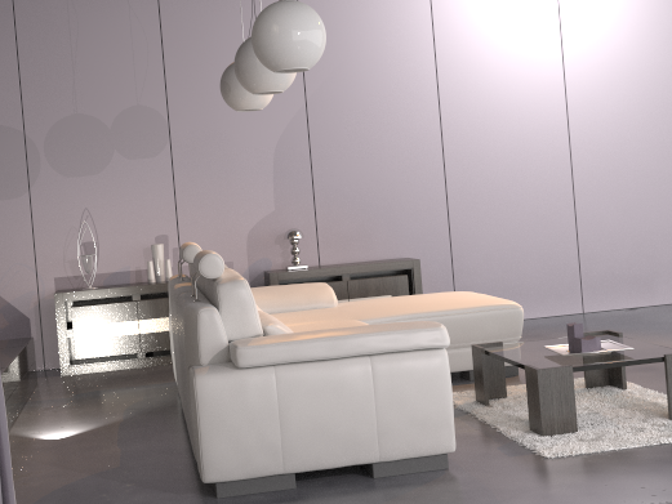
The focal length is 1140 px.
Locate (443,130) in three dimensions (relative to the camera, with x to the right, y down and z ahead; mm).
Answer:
(799, -905, 8493)

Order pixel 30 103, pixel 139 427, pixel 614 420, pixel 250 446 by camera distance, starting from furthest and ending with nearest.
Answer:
pixel 30 103
pixel 139 427
pixel 614 420
pixel 250 446

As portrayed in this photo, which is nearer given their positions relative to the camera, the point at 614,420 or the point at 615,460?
the point at 615,460

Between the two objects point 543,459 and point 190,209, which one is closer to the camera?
point 543,459

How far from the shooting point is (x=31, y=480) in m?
4.62

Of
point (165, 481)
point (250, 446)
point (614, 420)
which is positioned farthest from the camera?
point (614, 420)

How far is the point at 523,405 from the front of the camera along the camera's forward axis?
5221 millimetres

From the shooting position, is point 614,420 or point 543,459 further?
point 614,420

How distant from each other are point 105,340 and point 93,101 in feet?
5.59

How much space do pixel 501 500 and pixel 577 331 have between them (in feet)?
4.55

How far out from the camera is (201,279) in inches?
204

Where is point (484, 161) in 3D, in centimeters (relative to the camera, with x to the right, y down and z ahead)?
(111, -68, 855)

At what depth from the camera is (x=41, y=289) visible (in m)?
8.03

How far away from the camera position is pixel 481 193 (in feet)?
28.1

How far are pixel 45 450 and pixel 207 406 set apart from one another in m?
1.50

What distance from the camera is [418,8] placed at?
843 cm

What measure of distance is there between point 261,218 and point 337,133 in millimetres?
838

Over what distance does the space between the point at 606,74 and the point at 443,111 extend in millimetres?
1334

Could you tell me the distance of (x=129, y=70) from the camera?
809 centimetres

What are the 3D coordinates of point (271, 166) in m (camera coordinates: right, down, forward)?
(-0.47, -0.62, 8.28)

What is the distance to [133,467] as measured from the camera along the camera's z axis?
15.4ft

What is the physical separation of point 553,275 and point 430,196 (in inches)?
44.8

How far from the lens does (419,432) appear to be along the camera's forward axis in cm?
415
